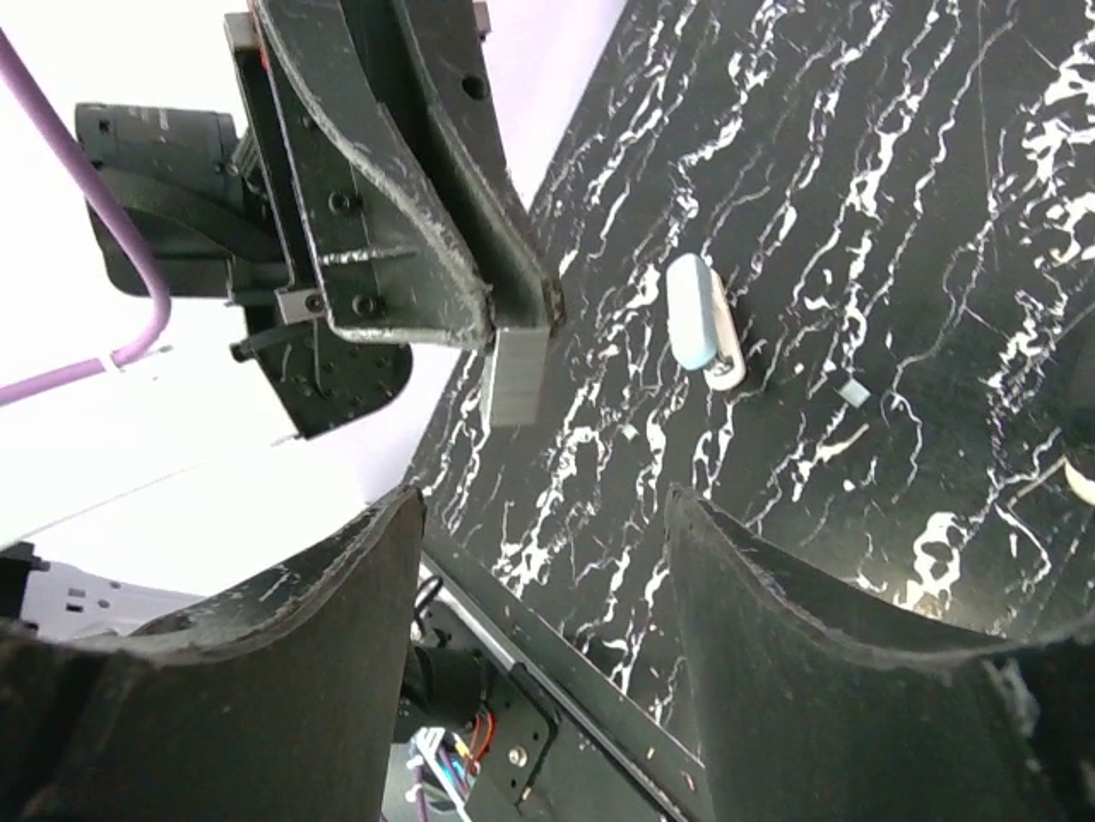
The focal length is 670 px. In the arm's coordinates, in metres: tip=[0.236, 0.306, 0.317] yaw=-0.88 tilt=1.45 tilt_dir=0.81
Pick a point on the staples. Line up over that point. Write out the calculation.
Staples: pixel (514, 377)
Spot straight below the gripper: (980, 667)
Error right in the image ≈ 0.003 m
Error up in the image ≈ 0.027 m
Image right, in the arm's axes = (cos(yaw), sin(yaw)) = (cos(-0.88), sin(-0.88)) = (0.637, -0.771)
Image up, in the arm's axes = (-sin(yaw), cos(yaw)) = (0.771, 0.637)
Move = error right * image right + error up * image up = 0.003 * (0.637, -0.771) + 0.027 * (0.771, 0.637) = (0.023, 0.015) m
Target = tip + move = (0.236, 0.306) + (0.023, 0.015) = (0.259, 0.321) m
Distance to move = sqrt(0.023^2 + 0.015^2) = 0.027 m
Lined up before moving (within 0.02 m)? 0.027 >= 0.02, so no
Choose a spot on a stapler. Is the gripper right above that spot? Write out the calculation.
Stapler: pixel (702, 317)
Spot straight below the gripper: (980, 667)
Error right in the image ≈ -0.088 m
Error up in the image ≈ 0.237 m
Image right, in the arm's axes = (cos(yaw), sin(yaw)) = (cos(-0.88), sin(-0.88)) = (0.637, -0.771)
Image up, in the arm's axes = (-sin(yaw), cos(yaw)) = (0.771, 0.637)
Move = error right * image right + error up * image up = -0.088 * (0.637, -0.771) + 0.237 * (0.771, 0.637) = (0.127, 0.219) m
Target = tip + move = (0.236, 0.306) + (0.127, 0.219) = (0.363, 0.525) m
Distance to move = sqrt(0.127^2 + 0.219^2) = 0.253 m
Lined up (within 0.02 m)? 0.253 >= 0.02, so no
